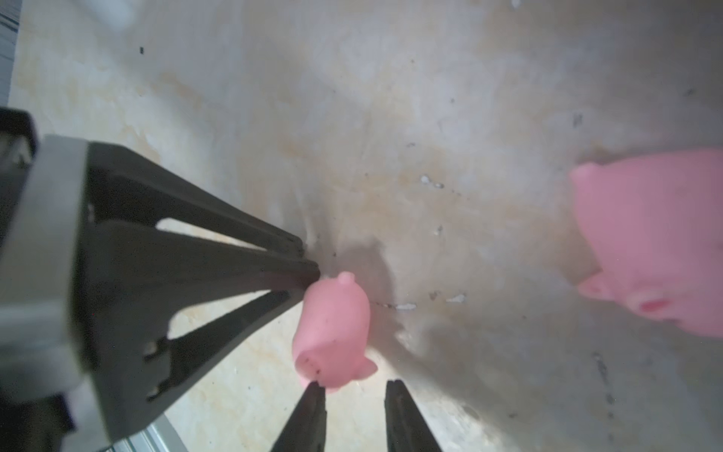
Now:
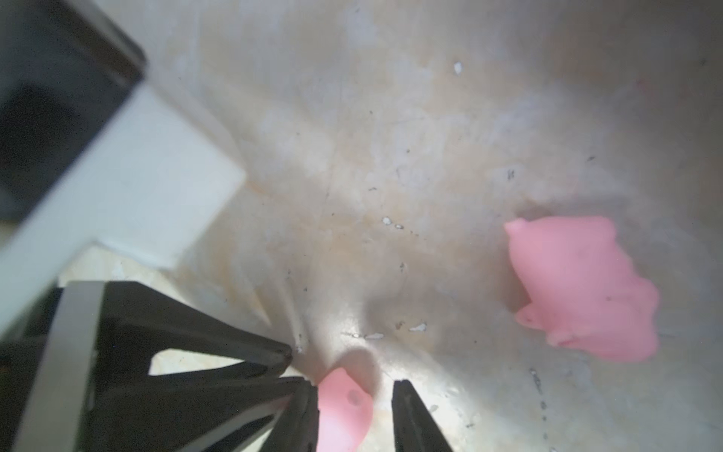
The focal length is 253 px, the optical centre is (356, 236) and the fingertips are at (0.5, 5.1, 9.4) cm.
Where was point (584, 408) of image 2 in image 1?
[666, 405]
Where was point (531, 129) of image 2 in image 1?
[603, 66]
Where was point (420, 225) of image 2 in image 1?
[463, 183]
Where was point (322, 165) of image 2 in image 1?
[358, 122]
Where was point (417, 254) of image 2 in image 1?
[458, 215]
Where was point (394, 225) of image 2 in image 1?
[432, 183]
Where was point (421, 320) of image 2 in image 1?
[460, 290]
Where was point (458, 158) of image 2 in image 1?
[511, 105]
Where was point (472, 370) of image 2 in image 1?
[518, 350]
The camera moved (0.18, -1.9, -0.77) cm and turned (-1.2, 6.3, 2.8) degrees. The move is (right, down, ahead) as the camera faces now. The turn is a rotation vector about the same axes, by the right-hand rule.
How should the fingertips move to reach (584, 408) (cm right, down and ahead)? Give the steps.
Match in image 1: (666, 405)
Lens distortion: small
Corrected for the turn = (666, 405) rotated by (1.2, -6.3, -2.8) degrees = (608, 366)
Shift in y = 366 - 408 = -42 px
Pixels from centre = 366 - 236 = 130 px
Depth = (focal length · move down - pixels from centre · move ahead) / shift = (253 · (-1.9) - 130 · (-0.77)) / (-42) = (-480.7 - (-100.1)) / (-42) = -380.6 / (-42) = 9.1 cm
Right of the camera ≈ 8.2 cm
Down from the camera ≈ 5.7 cm
From the fingertips = (right, down, depth) - fingertips = (8.2, 5.7, 9.1) - (0.5, 5.1, 9.4) = (7.7, 0.6, -0.3) cm
If I closed now, would that point be between the fingertips? no
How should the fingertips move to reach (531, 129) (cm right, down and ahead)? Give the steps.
Match in image 1: (603, 66)
Lens distortion: small
Corrected for the turn = (603, 66) rotated by (1.2, -6.3, -2.8) degrees = (549, 64)
Shift in y = 64 - 129 = -65 px
Pixels from centre = 64 - 236 = -172 px
Depth = (focal length · move down - pixels from centre · move ahead) / shift = (253 · (-1.9) - (-172) · (-0.77)) / (-65) = (-480.7 - 132.44) / (-65) = -613.14 / (-65) = 9.4 cm
Right of the camera ≈ 6.5 cm
Down from the camera ≈ -3.7 cm
From the fingertips = (right, down, depth) - fingertips = (6.5, -3.7, 9.4) - (0.5, 5.1, 9.4) = (6.0, -8.8, 0.0) cm
If I closed now, would that point be between the fingertips? no
